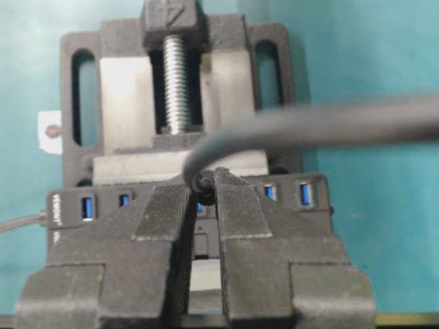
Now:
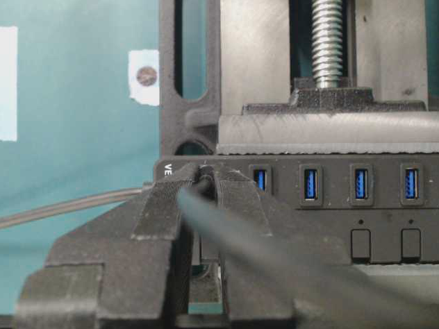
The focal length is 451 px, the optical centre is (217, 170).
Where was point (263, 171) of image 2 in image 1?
[127, 195]
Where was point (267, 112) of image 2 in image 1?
[131, 153]
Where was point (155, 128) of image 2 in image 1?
[60, 171]
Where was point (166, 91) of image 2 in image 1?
[66, 142]
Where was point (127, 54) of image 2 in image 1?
[37, 115]
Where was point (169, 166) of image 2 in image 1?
[56, 196]
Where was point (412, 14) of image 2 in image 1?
[241, 79]
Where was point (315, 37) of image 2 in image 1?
[167, 98]
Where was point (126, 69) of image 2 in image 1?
[36, 126]
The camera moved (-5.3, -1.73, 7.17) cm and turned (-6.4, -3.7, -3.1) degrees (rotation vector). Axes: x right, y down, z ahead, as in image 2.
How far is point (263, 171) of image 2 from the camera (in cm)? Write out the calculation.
In image 1: (127, 195)
Lens distortion: small
Without the rotation = (127, 195) rotated by (6.4, 3.7, 3.1) degrees = (157, 141)
Disparity in x = 157 - 263 = -106 px
Pixels from centre = 157 - 217 = -60 px
Depth = (focal length × move right - pixels from centre × move ahead) / disparity = (451 × (-5.3) - (-60) × 7.17) / (-106) = (-2390.3 - (-430.2)) / (-106) = -1960.1 / (-106) = 18.5 cm
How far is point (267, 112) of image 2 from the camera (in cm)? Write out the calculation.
In image 1: (131, 153)
Lens distortion: small
Without the rotation = (131, 153) rotated by (6.4, 3.7, 3.1) degrees = (163, 99)
Disparity in x = 163 - 267 = -104 px
Pixels from centre = 163 - 217 = -54 px
Depth = (focal length × move right - pixels from centre × move ahead) / disparity = (451 × (-5.3) - (-54) × 7.17) / (-104) = (-2390.3 - (-387.18)) / (-104) = -2003.12 / (-104) = 19.3 cm
